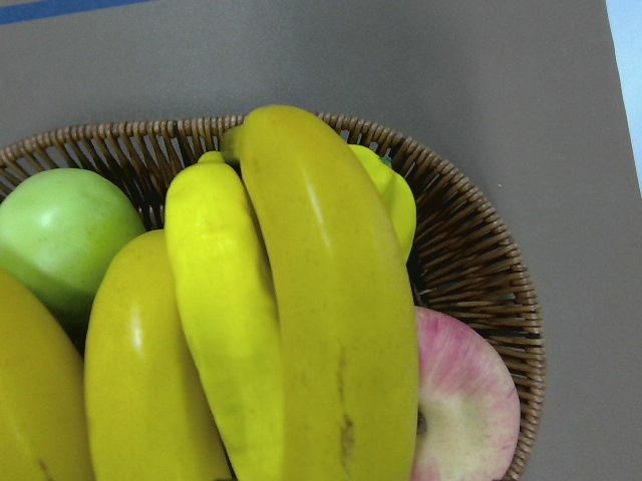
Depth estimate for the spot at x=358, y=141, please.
22.3 cm
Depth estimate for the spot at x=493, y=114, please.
26.2 cm
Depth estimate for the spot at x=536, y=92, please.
26.3 cm
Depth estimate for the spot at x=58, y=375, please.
13.6 cm
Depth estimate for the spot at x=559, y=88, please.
26.3 cm
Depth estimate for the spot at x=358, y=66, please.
26.2 cm
